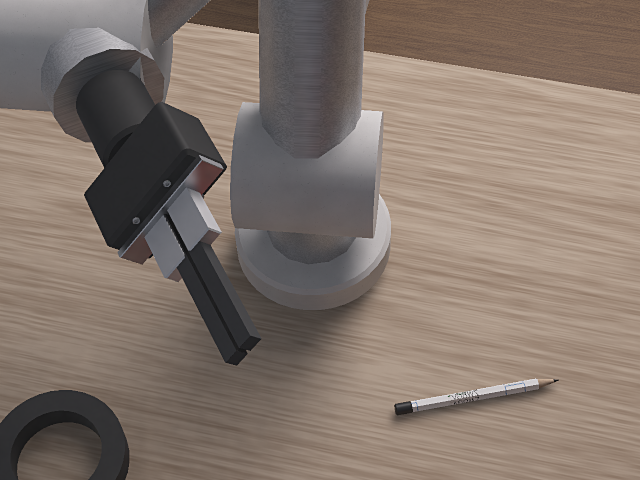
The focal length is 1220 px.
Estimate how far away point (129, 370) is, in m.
1.082
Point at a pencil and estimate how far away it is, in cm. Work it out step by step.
Position in the image: (471, 395)
Endpoints: (395, 409), (558, 380)
Size in the image = sqrt((558 - 395)^2 + (409 - 380)^2) = 166 px
Real size: about 14.4 cm
Depth = focal length * real size / size in the image = 1220 * 14.4 / 166 = 105.8 cm
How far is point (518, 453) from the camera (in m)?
1.029
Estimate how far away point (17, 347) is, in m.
1.098
